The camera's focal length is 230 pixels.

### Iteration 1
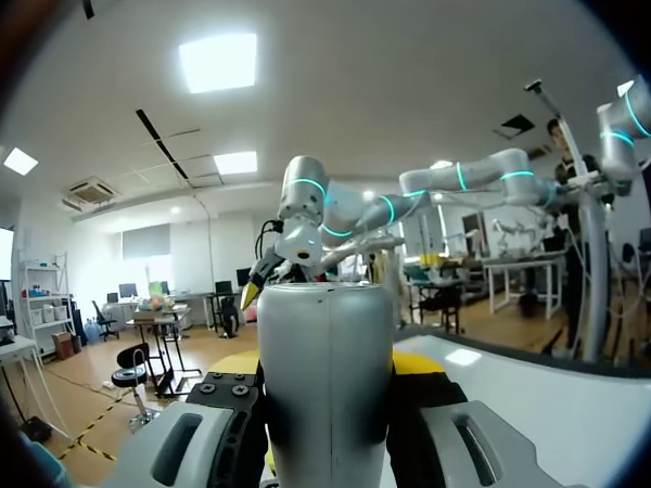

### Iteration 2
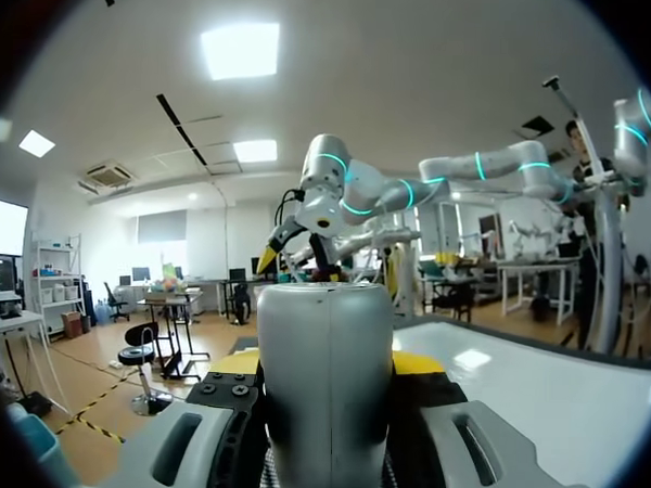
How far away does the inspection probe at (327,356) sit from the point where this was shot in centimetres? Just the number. 7
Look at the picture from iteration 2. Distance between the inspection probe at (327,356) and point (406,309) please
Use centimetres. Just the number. 235
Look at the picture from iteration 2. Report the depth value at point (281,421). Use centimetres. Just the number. 7
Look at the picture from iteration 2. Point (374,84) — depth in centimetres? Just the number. 182
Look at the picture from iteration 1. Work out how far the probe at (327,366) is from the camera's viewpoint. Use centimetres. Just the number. 7
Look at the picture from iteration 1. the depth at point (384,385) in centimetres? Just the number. 7
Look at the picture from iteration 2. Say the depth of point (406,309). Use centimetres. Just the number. 217
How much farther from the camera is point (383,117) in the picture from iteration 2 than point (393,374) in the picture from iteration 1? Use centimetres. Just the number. 234
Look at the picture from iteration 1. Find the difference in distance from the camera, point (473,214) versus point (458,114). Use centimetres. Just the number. 237
